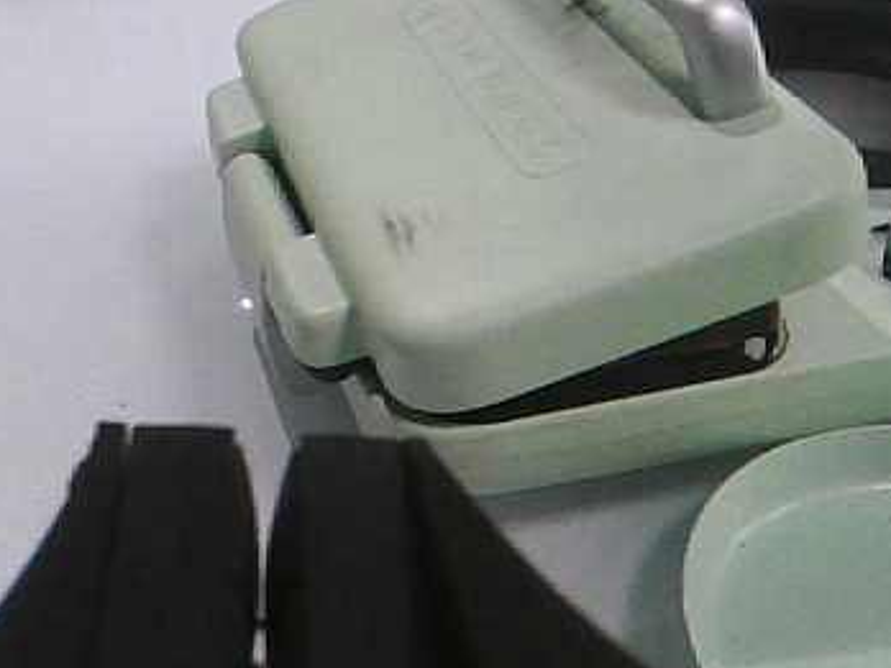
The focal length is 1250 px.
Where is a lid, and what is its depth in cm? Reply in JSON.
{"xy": [505, 180], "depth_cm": 42.1}
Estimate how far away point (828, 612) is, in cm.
39.2
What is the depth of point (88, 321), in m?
0.550
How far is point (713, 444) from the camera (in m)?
0.422
